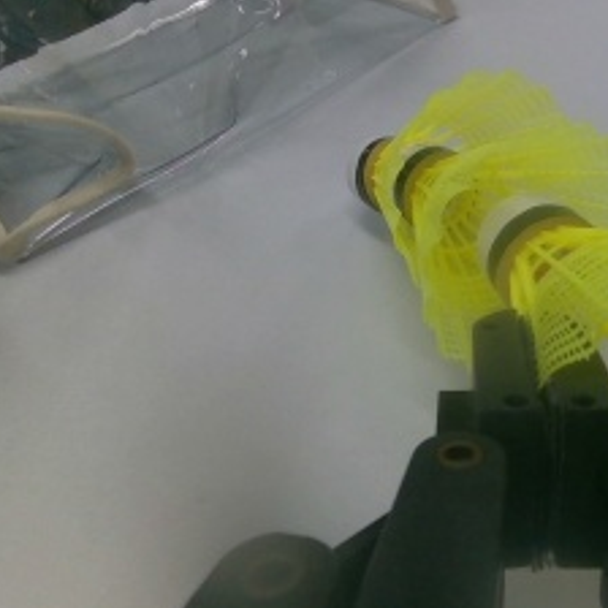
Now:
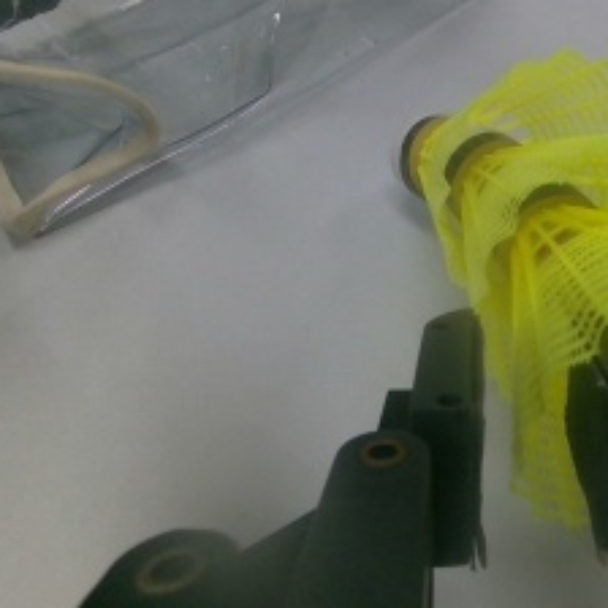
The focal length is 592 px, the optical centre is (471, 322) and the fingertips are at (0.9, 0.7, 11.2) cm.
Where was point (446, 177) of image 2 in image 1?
[396, 194]
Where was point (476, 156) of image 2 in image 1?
[418, 171]
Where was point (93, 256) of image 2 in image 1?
[72, 278]
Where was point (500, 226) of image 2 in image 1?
[432, 232]
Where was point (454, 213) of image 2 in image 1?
[410, 225]
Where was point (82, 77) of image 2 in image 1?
[64, 116]
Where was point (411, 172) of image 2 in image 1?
[367, 190]
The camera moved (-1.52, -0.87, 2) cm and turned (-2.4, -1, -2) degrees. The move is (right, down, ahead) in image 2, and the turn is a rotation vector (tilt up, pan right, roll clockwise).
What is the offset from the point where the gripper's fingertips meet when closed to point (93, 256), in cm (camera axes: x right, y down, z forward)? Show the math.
Same point in image 1: (72, 278)
Lens distortion: small
Corrected for the turn = (72, 278) rotated by (2.4, 1, 2) degrees = (87, 240)
Disparity in y = 240 - 256 = -16 px
Pixels from centre = 240 - 322 = -82 px
Depth = (focal length * move down - pixels from centre * move ahead) / disparity = (592 * (-0.87) - (-82) * 2) / (-16) = (-515.04 - (-164)) / (-16) = -351.04 / (-16) = 21.9 cm
Right of the camera = (x - centre x) * depth / focal length = (93 - 471) * 21.9 / 592 = -14.0 cm
Down from the camera = (y - centre y) * depth / focal length = (256 - 322) * 21.9 / 592 = -2.4 cm
Offset = (right, down, depth) - fingertips = (-14.0, -2.4, 21.9) - (0.9, 0.7, 11.2) = (-14.9, -3.1, 10.7) cm
Between the fingers? no
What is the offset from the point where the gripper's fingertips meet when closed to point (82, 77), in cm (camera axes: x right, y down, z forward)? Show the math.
Same point in image 1: (64, 116)
Lens distortion: small
Corrected for the turn = (64, 116) rotated by (2.4, 1, 2) degrees = (81, 76)
Disparity in x = 81 - 82 = -1 px, too small to triangulate
Depth by eye ~ 20.0 cm
Right of the camera ~ -13.3 cm
Down from the camera ~ -8.4 cm
Offset = (right, down, depth) - fingertips = (-13.3, -8.4, 20.0) - (0.9, 0.7, 11.2) = (-14.2, -9.1, 8.8) cm
Between the fingers? no
